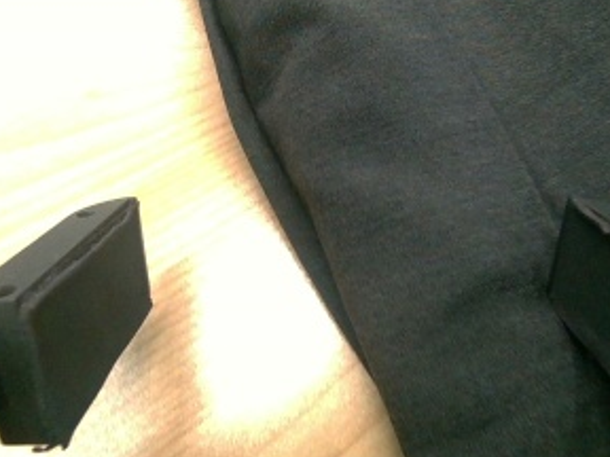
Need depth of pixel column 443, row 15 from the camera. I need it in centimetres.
It's 14.5 cm away.
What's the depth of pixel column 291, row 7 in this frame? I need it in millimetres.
133 mm from the camera.
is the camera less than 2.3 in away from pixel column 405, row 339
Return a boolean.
False
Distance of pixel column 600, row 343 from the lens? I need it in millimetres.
Maybe 84 mm.
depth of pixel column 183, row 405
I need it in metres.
That's 0.106 m.
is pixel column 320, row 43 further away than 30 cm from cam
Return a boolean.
False
